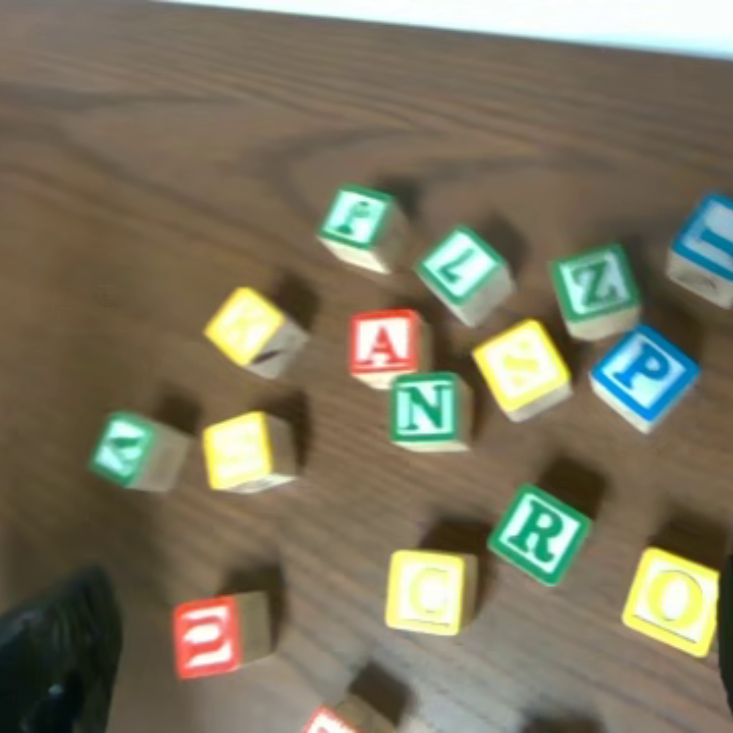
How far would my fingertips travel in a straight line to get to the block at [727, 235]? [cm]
22.7 cm
